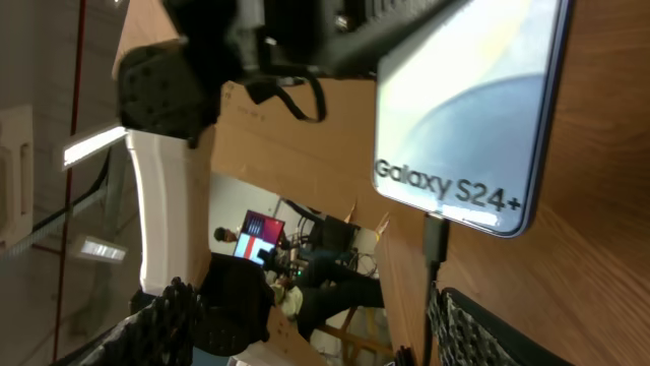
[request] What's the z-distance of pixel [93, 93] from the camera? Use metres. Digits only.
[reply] 3.28
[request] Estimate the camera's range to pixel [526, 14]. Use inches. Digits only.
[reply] 4
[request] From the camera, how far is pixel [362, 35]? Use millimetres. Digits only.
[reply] 136
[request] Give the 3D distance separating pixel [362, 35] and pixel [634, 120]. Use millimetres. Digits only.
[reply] 400
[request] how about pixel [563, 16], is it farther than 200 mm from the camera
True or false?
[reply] false
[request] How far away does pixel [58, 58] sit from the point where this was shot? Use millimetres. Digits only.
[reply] 2807
